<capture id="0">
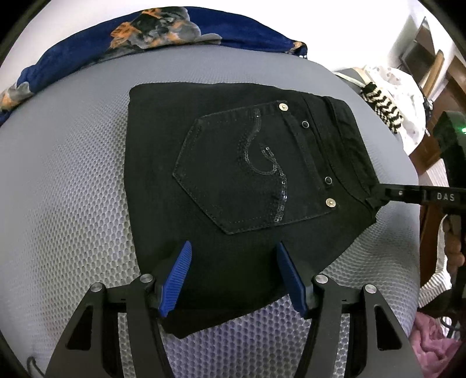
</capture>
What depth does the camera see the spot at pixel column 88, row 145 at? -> 15.3 centimeters
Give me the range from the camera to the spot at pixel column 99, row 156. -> 15.1 centimeters
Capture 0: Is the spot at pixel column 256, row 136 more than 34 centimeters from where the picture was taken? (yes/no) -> no
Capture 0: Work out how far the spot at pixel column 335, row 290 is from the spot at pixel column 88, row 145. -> 25.4 centimeters
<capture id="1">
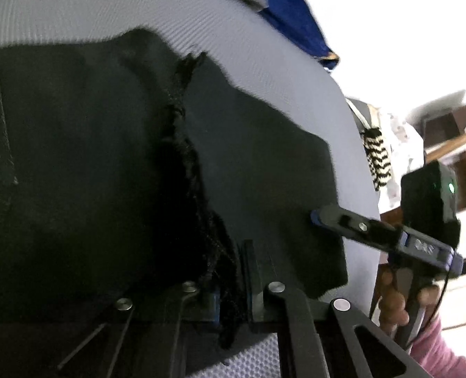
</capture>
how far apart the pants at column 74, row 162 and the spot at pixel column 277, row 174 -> 16.5 centimeters
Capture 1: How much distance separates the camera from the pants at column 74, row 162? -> 8.5 centimeters
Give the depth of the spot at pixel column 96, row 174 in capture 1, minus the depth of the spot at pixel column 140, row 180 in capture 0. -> -3.7 centimeters
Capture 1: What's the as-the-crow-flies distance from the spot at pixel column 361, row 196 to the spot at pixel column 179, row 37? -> 50.4 centimeters
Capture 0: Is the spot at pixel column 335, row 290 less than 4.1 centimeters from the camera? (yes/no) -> no
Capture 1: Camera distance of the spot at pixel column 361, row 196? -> 46.6 centimeters
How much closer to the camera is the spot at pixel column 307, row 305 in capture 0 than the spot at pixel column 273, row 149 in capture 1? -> 14.4 centimeters
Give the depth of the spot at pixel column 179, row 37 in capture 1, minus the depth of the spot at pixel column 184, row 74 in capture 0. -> -6.9 centimeters
